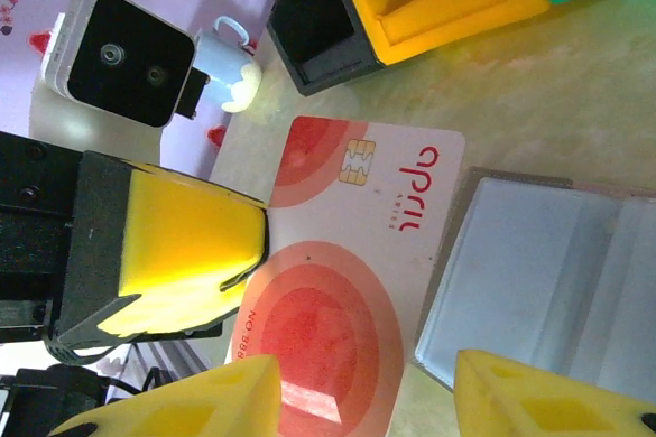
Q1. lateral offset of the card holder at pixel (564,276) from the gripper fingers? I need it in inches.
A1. 3.0 inches right

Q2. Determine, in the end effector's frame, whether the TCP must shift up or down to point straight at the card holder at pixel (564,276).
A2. Down

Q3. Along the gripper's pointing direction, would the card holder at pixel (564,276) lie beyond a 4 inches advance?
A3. No

